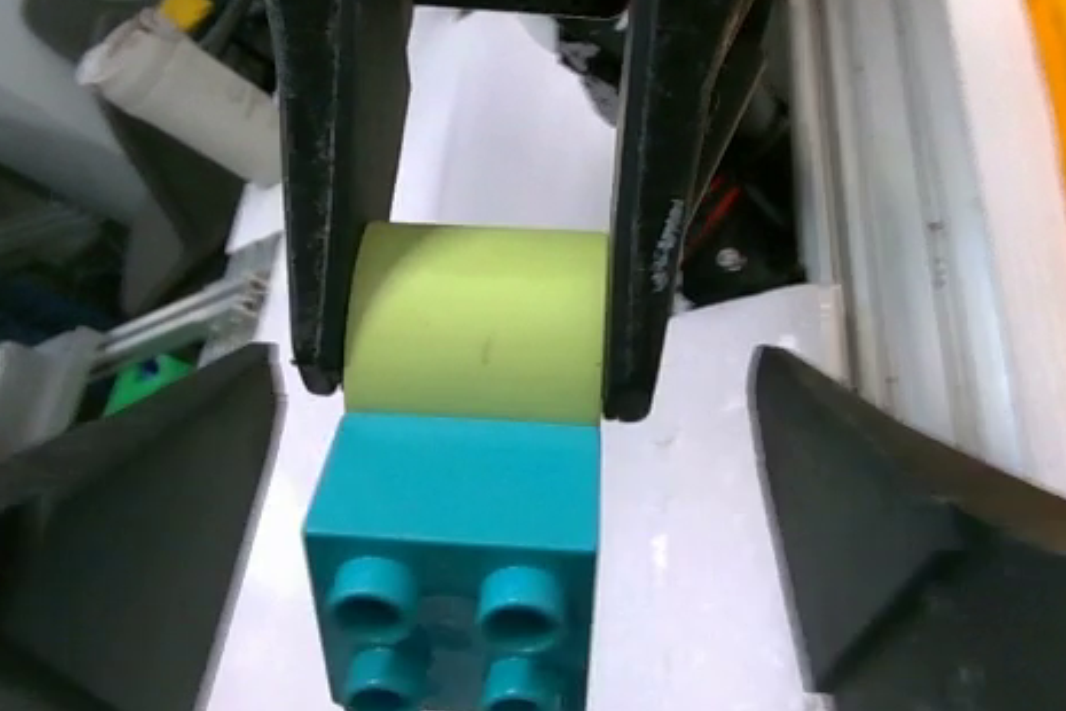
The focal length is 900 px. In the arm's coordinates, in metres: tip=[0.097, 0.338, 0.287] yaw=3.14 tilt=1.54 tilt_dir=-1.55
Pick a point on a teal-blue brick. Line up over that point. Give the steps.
Teal-blue brick: at (432, 508)
Where the gripper would land: (994, 674)
Gap right in the picture ≈ 0.019 m, after correcting for the viewing angle (in raw pixels, the point is left of the landing spot)
Gap up in the picture ≈ -0.040 m, after correcting for the viewing angle (in raw pixels, the point is above the landing spot)
Picture right, in the arm's axes = (cos(yaw), sin(yaw)) = (cos(3.14), sin(3.14)) = (-1.000, 0.002)
Picture up, in the arm's axes = (-sin(yaw), cos(yaw)) = (-0.002, -1.000)
Move = gap right × picture right + gap up × picture up = 0.019 × (-1.000, 0.002) + (-0.040) × (-0.002, -1.000) = (-0.019, 0.040) m
Target = tip + move = (0.097, 0.338) + (-0.019, 0.040) = (0.078, 0.378) m
Distance to move = √((-0.019)² + 0.040²) = 0.044 m
Already lined up (within 0.02 m)? 0.044 ≥ 0.02, so no
